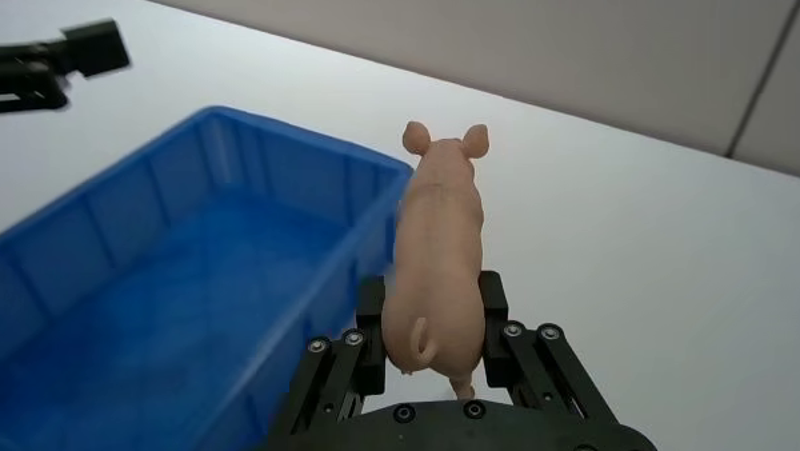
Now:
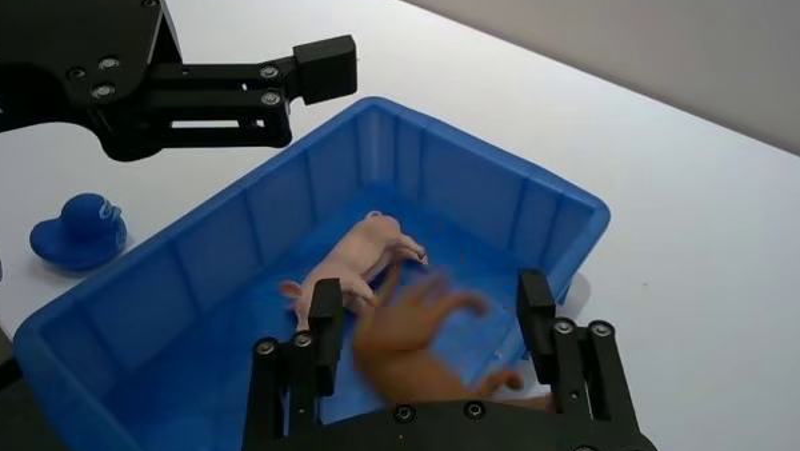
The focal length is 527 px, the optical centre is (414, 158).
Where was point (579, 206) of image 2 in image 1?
[389, 171]
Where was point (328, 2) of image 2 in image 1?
[191, 38]
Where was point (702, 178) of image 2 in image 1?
[523, 149]
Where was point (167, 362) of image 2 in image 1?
[15, 365]
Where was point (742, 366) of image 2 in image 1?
[544, 288]
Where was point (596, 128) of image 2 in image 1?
[435, 120]
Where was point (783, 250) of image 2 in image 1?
[585, 196]
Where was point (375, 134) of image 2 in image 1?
[220, 140]
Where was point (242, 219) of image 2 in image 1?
[84, 222]
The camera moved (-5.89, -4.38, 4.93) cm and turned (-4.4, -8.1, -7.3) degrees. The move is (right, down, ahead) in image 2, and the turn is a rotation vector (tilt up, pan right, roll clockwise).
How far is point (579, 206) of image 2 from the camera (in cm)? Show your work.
Match in image 1: (389, 171)
Lens distortion: small
With the camera's turn undone = (389, 171) rotated by (4.4, 8.1, 7.3) degrees = (465, 132)
Parallax in x = 465 - 579 = -114 px
Pixels from centre = 465 - 414 = 51 px
Depth = (focal length * move right - pixels from centre * move ahead) / parallax = (527 * (-5.89) - 51 * 4.93) / (-114) = (-3104.03 - 251.43) / (-114) = -3355.46 / (-114) = 29.4 cm
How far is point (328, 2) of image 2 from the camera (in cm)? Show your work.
Match in image 1: (191, 38)
Lens distortion: small
With the camera's turn undone = (191, 38) rotated by (4.4, 8.1, 7.3) degrees = (289, -21)
Parallax in x = 289 - 328 = -39 px
Pixels from centre = 289 - 414 = -125 px
Depth = (focal length * move right - pixels from centre * move ahead) / parallax = (527 * (-5.89) - (-125) * 4.93) / (-39) = (-3104.03 - (-616.25)) / (-39) = -2487.78 / (-39) = 63.8 cm
